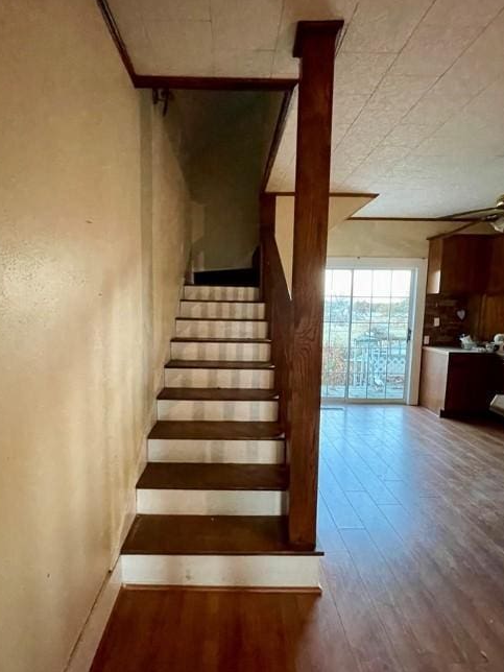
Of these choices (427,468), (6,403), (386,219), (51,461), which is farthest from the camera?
(386,219)

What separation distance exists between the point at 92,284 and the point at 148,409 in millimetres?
1197

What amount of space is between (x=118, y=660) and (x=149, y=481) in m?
0.80

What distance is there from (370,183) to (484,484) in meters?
2.94

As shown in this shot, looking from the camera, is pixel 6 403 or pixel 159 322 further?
pixel 159 322

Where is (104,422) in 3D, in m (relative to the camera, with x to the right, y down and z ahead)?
(-0.66, 0.38, 1.59)

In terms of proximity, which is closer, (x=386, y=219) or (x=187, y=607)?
(x=187, y=607)

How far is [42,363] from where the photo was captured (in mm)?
1040

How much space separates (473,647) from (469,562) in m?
0.61

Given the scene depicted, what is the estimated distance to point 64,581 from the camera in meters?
1.21

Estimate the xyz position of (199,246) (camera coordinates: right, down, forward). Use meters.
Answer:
(-0.73, -1.23, 5.00)

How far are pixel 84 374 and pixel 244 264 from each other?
13.3ft

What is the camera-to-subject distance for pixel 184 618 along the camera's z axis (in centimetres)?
165

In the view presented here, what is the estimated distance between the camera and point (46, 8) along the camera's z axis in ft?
3.40

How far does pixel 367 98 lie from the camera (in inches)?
85.0

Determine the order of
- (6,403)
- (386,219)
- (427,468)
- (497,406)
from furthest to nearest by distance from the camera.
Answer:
(386,219) > (427,468) > (497,406) > (6,403)

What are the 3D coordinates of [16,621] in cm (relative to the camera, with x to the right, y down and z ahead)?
(-63, 76, 93)

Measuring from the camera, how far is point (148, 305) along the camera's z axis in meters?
2.39

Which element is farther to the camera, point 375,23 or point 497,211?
point 497,211

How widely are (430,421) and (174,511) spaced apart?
3808 millimetres

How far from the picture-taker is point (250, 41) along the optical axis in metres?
1.65

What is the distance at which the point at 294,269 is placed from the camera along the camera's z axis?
67.3 inches

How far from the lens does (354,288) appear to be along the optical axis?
538 centimetres
